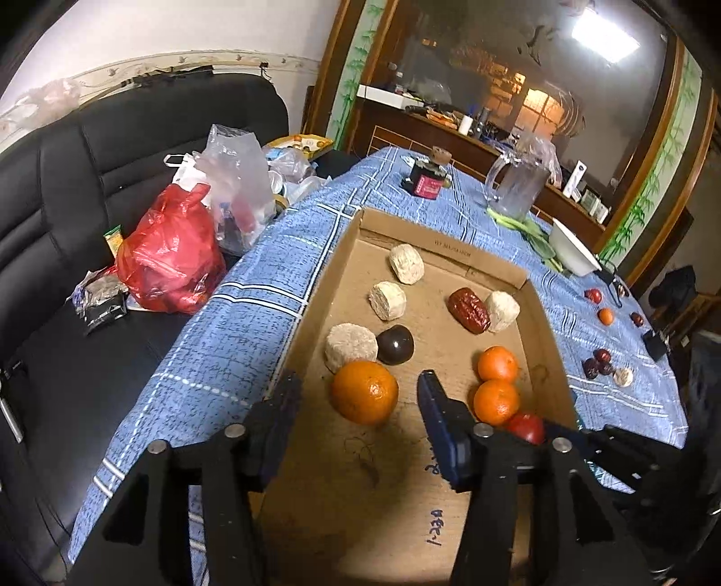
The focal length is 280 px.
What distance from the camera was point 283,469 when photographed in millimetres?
122

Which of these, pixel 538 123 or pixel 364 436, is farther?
pixel 538 123

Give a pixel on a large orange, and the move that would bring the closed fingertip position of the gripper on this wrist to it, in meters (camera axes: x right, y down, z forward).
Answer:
(365, 393), offset (0.003, 0.010, 0.002)

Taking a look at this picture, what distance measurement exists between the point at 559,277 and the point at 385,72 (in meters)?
1.215

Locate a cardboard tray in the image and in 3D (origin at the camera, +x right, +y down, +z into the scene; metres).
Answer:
(451, 251), at (0.096, -0.054, 0.275)

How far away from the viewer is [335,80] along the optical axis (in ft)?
3.533

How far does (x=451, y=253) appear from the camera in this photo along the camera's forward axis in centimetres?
27.6

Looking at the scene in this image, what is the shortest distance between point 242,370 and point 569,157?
1357 millimetres

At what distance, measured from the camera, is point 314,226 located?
268mm

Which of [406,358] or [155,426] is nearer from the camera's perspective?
[155,426]

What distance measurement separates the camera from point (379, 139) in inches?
42.46

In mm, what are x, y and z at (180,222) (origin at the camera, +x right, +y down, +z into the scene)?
(-356, -161, 451)

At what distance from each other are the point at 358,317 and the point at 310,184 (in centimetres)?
81.7

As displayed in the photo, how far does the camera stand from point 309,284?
210mm

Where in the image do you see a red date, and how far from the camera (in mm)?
[468, 311], 226 mm

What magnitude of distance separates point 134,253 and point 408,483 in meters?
0.556

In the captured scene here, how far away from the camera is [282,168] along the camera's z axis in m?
0.817

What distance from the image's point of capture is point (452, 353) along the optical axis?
0.208 meters

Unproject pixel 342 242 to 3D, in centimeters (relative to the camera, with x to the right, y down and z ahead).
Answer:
(-1.3, -4.8, 21.6)

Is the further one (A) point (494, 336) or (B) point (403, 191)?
(B) point (403, 191)

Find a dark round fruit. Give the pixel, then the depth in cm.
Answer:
(395, 344), 17.7 cm
